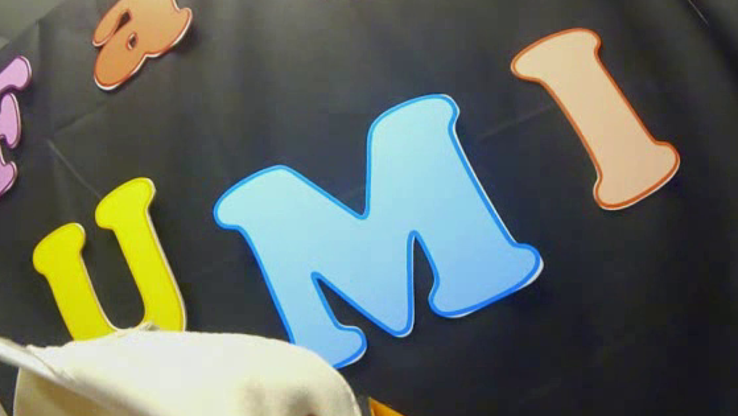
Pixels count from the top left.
what's the real distance the surface at (x=176, y=114) to the surface at (x=403, y=145)
Answer in a sentence.
Answer: From the surface at (x=176, y=114) to the surface at (x=403, y=145) it is 351 mm.
Work out how far the surface at (x=659, y=40) is from the camera's viewpoint. Answer in a sentence.
Answer: The surface at (x=659, y=40) appears at a camera distance of 508 mm.
how far apart the surface at (x=481, y=353) and the surface at (x=165, y=69)
Reply in plain English.
Answer: Straight-line distance, the surface at (x=481, y=353) to the surface at (x=165, y=69): 673 mm.
